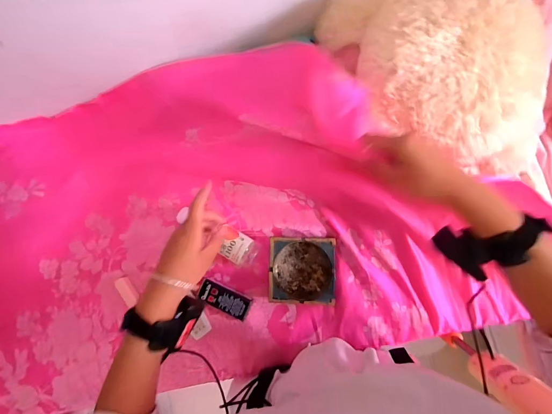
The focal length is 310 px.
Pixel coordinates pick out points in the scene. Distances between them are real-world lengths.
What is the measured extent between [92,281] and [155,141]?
0.375m

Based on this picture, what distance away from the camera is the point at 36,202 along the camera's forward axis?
0.766 meters

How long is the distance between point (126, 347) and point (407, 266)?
1.731ft

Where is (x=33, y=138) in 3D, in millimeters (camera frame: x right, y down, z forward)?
(-594, -169, 771)

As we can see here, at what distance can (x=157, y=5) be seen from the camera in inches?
30.19

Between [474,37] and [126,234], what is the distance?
2.514 feet

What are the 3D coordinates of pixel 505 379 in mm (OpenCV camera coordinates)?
(426, 322, 585)

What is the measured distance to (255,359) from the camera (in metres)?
0.707

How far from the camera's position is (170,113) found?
0.712 m

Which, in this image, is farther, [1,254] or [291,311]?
[1,254]

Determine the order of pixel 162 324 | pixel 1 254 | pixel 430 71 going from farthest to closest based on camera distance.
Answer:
pixel 1 254 → pixel 430 71 → pixel 162 324

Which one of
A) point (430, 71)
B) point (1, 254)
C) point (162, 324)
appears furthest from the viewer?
point (1, 254)

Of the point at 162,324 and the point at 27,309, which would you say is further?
the point at 27,309

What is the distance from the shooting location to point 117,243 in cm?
77.6

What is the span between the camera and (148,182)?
758 millimetres

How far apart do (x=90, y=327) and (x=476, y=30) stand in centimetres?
96.5

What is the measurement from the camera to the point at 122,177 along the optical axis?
76.1 cm

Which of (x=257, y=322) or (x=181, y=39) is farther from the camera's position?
(x=181, y=39)

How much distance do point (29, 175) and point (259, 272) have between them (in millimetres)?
606

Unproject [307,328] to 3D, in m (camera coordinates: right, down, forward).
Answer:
(0.070, 0.265, 0.685)

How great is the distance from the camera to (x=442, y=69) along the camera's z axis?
0.438 meters

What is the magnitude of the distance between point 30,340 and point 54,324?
7.2cm

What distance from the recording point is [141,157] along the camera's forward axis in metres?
0.747
